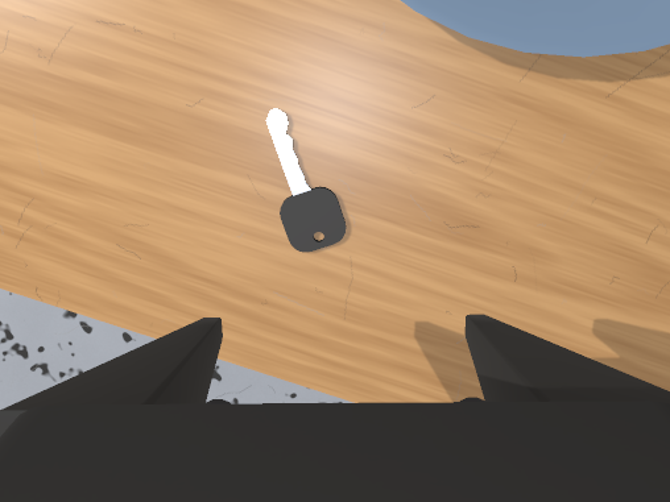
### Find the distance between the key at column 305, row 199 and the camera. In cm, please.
21.6 cm

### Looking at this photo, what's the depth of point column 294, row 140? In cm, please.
21.3 cm

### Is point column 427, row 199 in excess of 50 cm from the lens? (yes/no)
no

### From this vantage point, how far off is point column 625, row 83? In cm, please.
20.7 cm

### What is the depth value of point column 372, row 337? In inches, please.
9.2 in

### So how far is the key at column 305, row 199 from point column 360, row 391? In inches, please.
3.2 in

